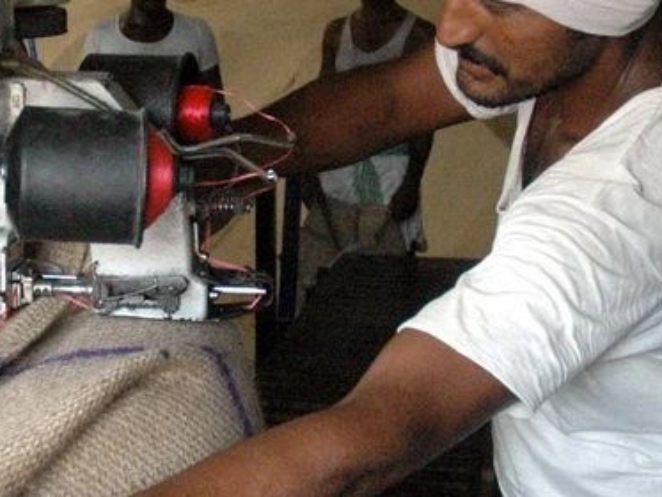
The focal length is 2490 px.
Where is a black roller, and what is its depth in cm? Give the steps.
Pixel: (78, 174)
Edge pixels: (4, 155), (148, 192)
Span in the image = √((148 - 4)² + (192 - 155)²) = 149 px
Actual span ≈ 12.8 cm
Depth = focal length × actual span / span in the image = 2490 × 12.8 / 149 = 213.9 cm
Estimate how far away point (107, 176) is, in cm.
213.7
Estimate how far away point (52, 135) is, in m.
2.15
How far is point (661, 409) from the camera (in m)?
2.32
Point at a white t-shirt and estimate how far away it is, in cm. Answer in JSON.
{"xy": [646, 364], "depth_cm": 228.6}
